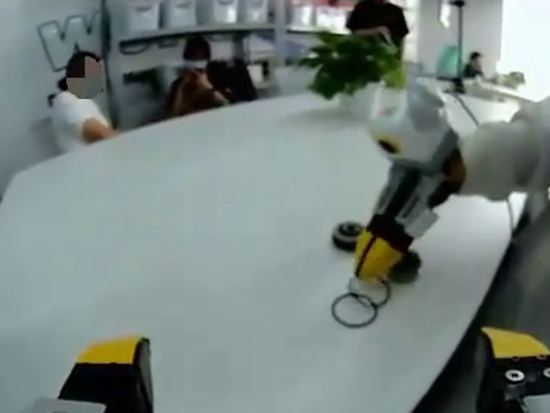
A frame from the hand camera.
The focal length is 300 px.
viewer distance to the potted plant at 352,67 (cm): 83.9
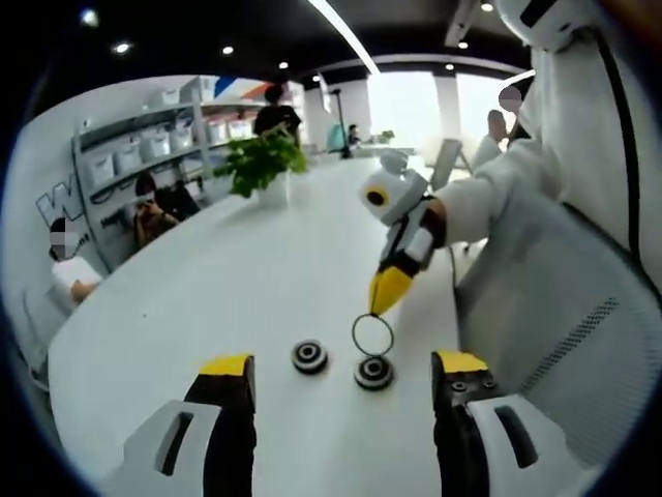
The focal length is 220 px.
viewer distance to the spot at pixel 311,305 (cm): 33.3
